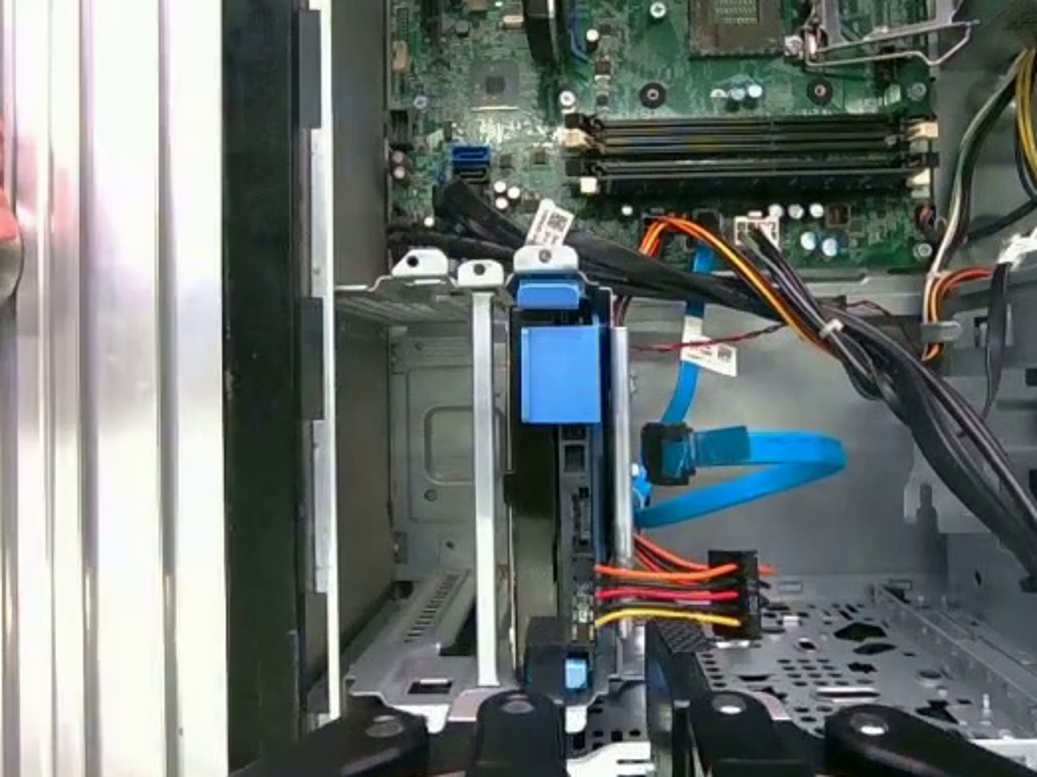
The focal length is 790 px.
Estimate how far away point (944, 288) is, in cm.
32.8
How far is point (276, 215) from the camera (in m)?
0.198
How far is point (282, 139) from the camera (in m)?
0.199
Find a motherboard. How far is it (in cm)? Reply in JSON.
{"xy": [627, 44], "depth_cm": 35.4}
